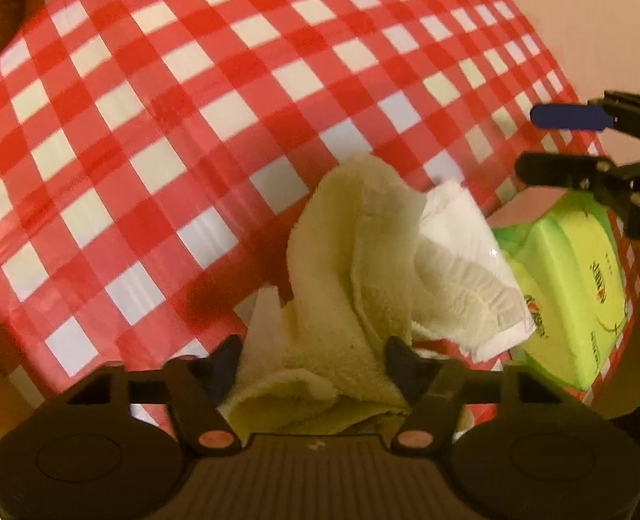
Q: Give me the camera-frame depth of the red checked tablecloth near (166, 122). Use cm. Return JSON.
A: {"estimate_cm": 18.0}
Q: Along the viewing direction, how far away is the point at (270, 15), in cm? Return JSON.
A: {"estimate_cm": 20.3}
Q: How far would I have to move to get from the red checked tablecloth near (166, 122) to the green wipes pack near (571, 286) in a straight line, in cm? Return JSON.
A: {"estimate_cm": 26.6}
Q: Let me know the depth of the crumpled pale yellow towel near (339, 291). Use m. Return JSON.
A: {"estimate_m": 0.158}
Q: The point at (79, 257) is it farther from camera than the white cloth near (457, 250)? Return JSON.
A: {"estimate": false}
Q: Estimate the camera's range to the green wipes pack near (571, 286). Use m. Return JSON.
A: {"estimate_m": 0.164}
